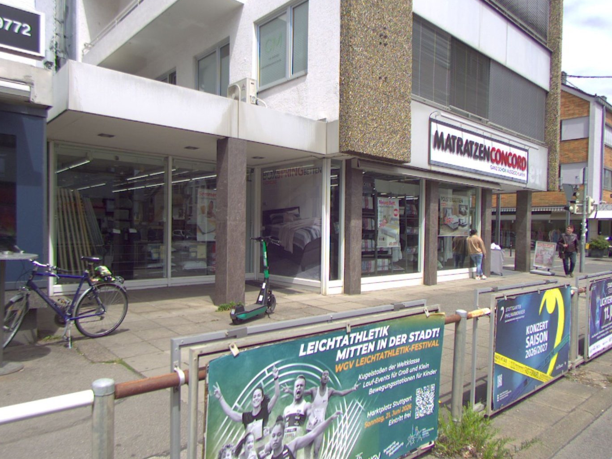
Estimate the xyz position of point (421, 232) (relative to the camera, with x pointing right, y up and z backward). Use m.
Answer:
(3.08, -0.09, -12.26)

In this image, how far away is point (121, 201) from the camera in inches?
674

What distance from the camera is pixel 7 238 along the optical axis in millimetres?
4856

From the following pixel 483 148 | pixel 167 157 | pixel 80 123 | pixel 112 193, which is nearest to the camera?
pixel 80 123

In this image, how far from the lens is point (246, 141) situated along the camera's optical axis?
779 cm

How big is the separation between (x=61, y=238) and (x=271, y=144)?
15.0 ft

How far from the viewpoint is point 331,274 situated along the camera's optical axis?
999 centimetres

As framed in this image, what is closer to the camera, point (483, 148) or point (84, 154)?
point (84, 154)

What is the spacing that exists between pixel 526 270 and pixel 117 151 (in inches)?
561

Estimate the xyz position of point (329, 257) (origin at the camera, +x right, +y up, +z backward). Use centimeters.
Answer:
(60, -68, -1158)

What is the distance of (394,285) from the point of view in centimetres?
1127

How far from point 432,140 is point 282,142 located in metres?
4.67

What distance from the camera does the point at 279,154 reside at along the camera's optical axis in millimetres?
9600

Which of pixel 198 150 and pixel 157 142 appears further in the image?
pixel 198 150

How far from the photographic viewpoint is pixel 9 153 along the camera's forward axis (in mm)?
4858

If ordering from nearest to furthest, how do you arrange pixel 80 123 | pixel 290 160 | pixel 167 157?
pixel 80 123 → pixel 167 157 → pixel 290 160

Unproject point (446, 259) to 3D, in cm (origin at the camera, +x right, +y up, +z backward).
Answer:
(445, -93, -1458)

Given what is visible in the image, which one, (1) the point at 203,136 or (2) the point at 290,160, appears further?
(2) the point at 290,160

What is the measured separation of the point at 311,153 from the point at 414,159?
277 cm

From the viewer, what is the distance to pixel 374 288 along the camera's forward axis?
1067 cm

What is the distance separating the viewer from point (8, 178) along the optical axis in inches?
191

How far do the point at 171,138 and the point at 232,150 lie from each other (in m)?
1.26

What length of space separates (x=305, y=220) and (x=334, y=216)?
1.19m
